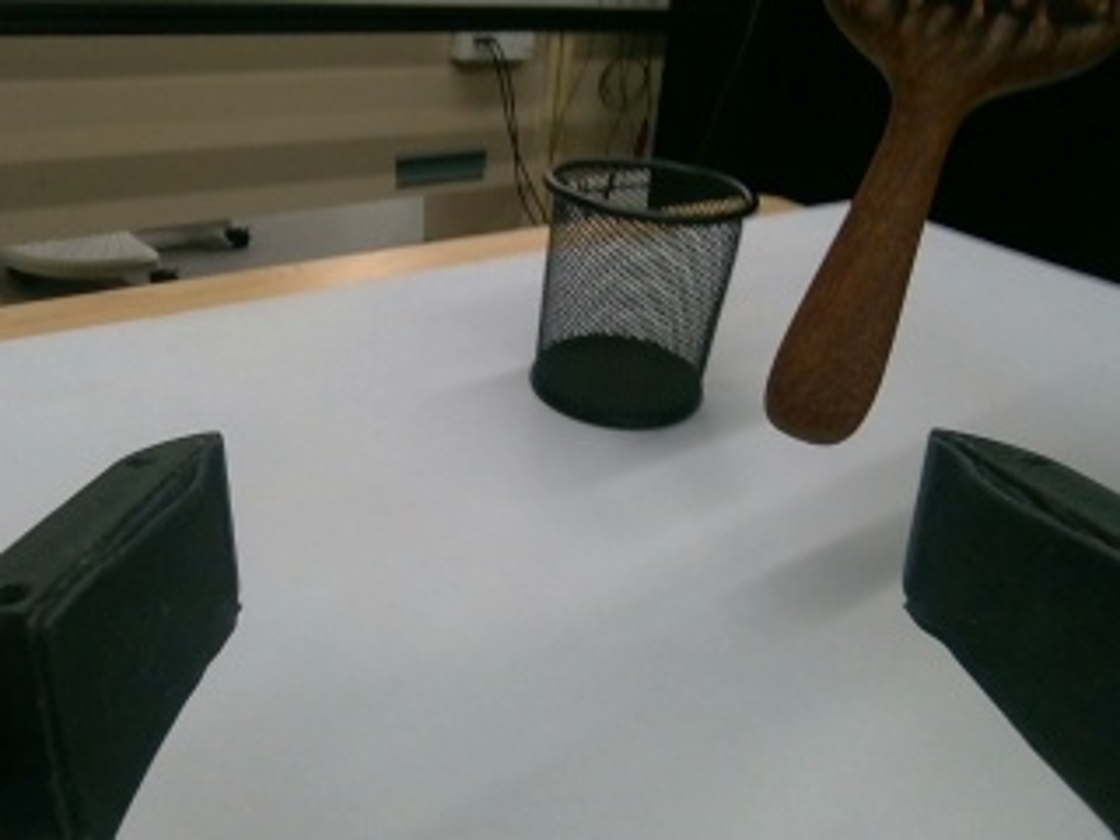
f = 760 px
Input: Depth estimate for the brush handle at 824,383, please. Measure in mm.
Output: 216 mm or so.
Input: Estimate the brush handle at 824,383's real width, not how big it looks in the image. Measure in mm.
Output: Around 22 mm, I'd say.
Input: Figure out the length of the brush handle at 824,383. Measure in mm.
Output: Estimated 98 mm.
